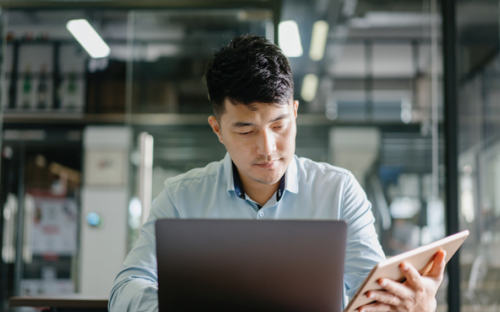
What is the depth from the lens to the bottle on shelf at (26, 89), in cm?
362.9
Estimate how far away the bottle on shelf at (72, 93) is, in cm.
377.9
